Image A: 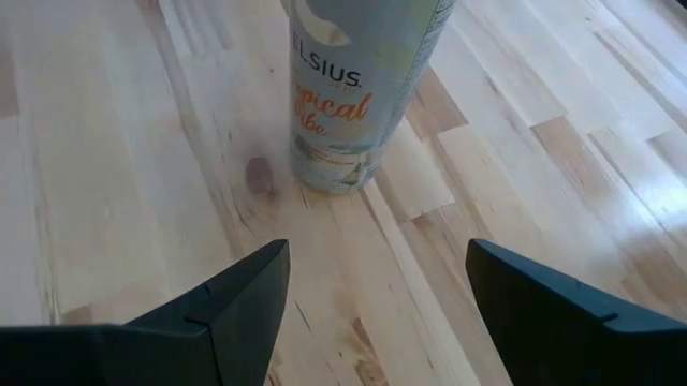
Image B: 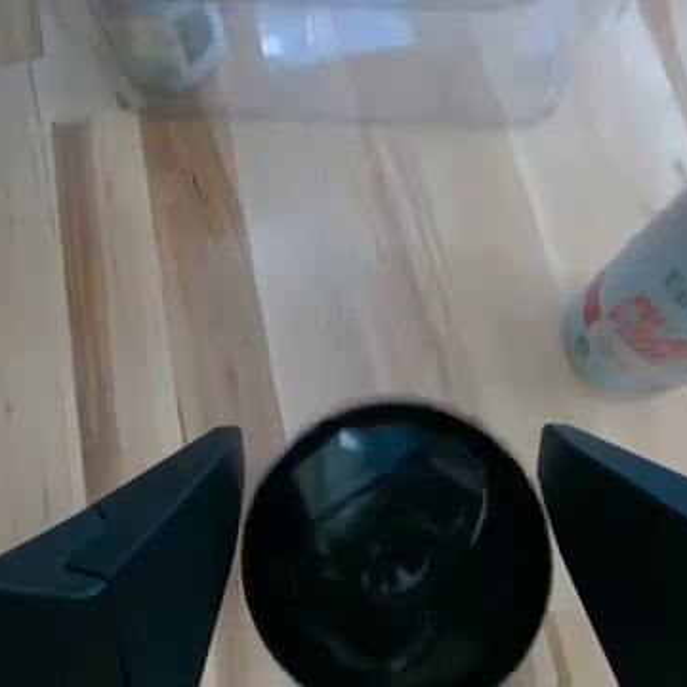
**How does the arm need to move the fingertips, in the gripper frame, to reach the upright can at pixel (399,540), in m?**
left 0.001 m / down 0.013 m / back 0.009 m

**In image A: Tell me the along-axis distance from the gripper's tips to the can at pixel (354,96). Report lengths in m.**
0.045 m

